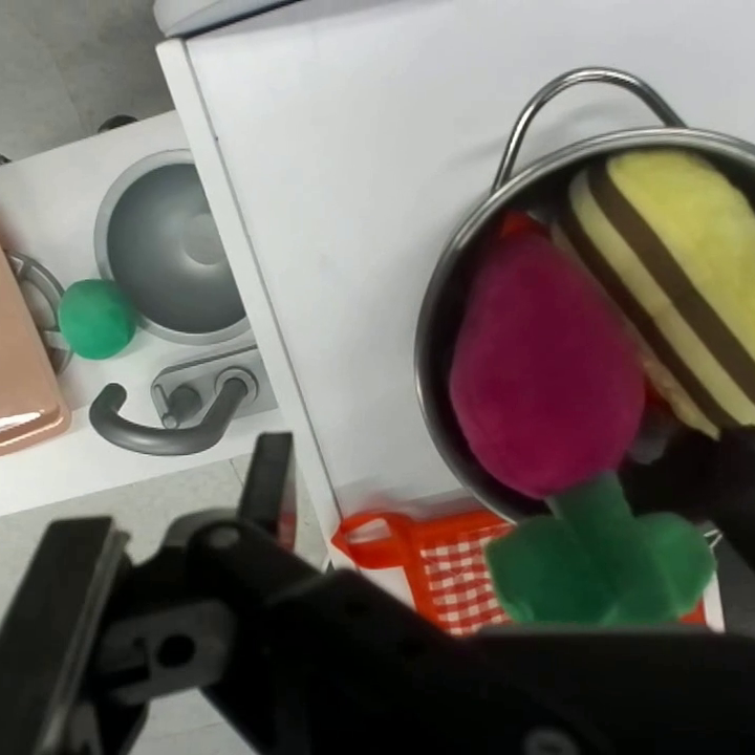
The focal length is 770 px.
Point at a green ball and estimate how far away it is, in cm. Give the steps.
Location: (98, 318)
Endpoints: (74, 283), (117, 354)
Span in the image = sqrt((117 - 74)**2 + (354 - 283)**2) = 83 px
Actual span ~ 6.7 cm
Distance from the camera = focal length * actual span / span in the image = 770 * 6.7 / 83 = 62.2 cm
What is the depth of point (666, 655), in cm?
8.7
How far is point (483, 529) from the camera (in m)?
0.282
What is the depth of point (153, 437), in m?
0.530
